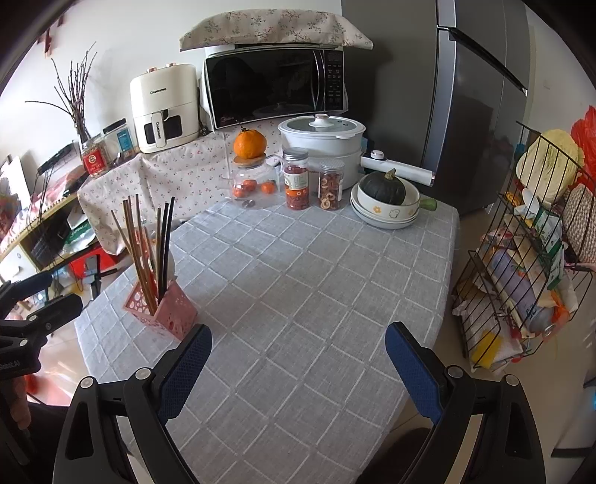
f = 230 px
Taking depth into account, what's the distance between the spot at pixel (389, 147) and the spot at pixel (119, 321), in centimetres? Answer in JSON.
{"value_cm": 100.3}

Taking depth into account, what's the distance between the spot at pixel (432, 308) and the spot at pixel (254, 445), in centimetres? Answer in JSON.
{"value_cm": 36.1}

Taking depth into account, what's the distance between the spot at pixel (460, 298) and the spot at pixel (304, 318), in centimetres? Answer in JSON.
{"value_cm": 50.7}

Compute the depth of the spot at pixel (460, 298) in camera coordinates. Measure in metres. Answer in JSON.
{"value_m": 0.553}

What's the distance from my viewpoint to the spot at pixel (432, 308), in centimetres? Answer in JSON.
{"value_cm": 35.7}

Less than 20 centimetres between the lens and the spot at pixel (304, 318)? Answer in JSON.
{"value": false}

